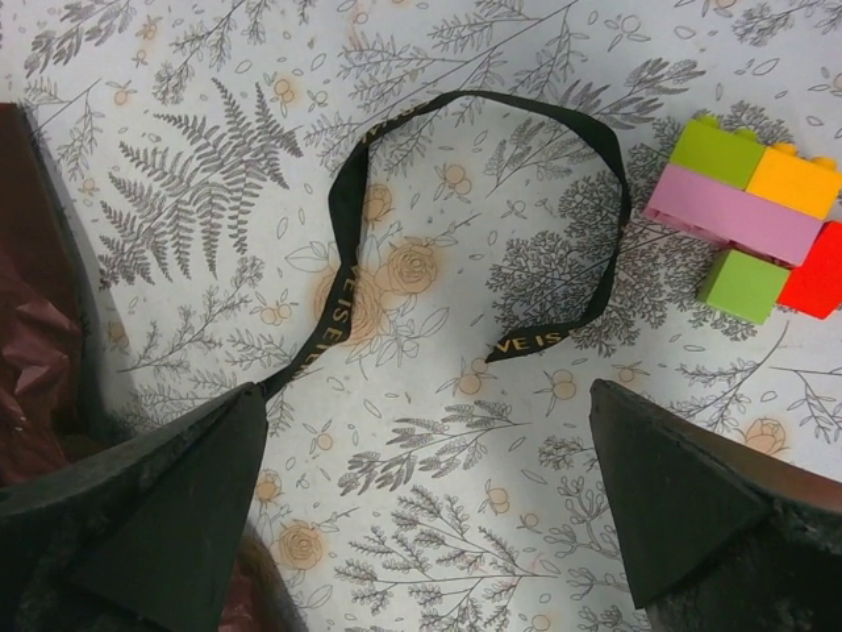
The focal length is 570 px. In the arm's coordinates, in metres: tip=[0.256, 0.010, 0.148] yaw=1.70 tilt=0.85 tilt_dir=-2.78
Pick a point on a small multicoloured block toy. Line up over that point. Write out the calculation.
Small multicoloured block toy: pixel (740, 194)
Spot straight below the gripper: (501, 345)
Gap right in the picture ≈ 0.100 m
Gap up in the picture ≈ 0.066 m
Picture right, in the arm's axes = (cos(yaw), sin(yaw)) = (cos(1.70), sin(1.70)) = (-0.129, 0.992)
Picture up, in the arm's axes = (-sin(yaw), cos(yaw)) = (-0.992, -0.129)
Move = gap right × picture right + gap up × picture up = 0.100 × (-0.129, 0.992) + 0.066 × (-0.992, -0.129) = (-0.078, 0.091) m
New position = tip + move = (0.256, 0.010) + (-0.078, 0.091) = (0.178, 0.101) m
Distance to move = √((-0.078)² + 0.091²) = 0.120 m
Lined up to begin with (within 0.02 m)? 0.120 ≥ 0.02, so no
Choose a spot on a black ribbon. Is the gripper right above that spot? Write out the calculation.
Black ribbon: pixel (530, 339)
Spot straight below the gripper: (501, 345)
Gap right in the picture ≈ 0.015 m
Gap up in the picture ≈ 0.003 m
Picture right, in the arm's axes = (cos(yaw), sin(yaw)) = (cos(1.70), sin(1.70)) = (-0.129, 0.992)
Picture up, in the arm's axes = (-sin(yaw), cos(yaw)) = (-0.992, -0.129)
Move = gap right × picture right + gap up × picture up = 0.015 × (-0.129, 0.992) + 0.003 × (-0.992, -0.129) = (-0.005, 0.014) m
New position = tip + move = (0.256, 0.010) + (-0.005, 0.014) = (0.251, 0.024) m
Distance to move = √((-0.005)² + 0.014²) = 0.015 m
Lined up (within 0.02 m)? 0.015 < 0.02, so yes
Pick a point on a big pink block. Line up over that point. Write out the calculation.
Big pink block: pixel (701, 207)
Spot straight below the gripper: (501, 345)
Gap right in the picture ≈ 0.086 m
Gap up in the picture ≈ 0.060 m
Picture right, in the arm's axes = (cos(yaw), sin(yaw)) = (cos(1.70), sin(1.70)) = (-0.129, 0.992)
Picture up, in the arm's axes = (-sin(yaw), cos(yaw)) = (-0.992, -0.129)
Move = gap right × picture right + gap up × picture up = 0.086 × (-0.129, 0.992) + 0.060 × (-0.992, -0.129) = (-0.071, 0.078) m
New position = tip + move = (0.256, 0.010) + (-0.071, 0.078) = (0.185, 0.088) m
Distance to move = √((-0.071)² + 0.078²) = 0.105 m
Lined up to begin with (within 0.02 m)? 0.105 ≥ 0.02, so no
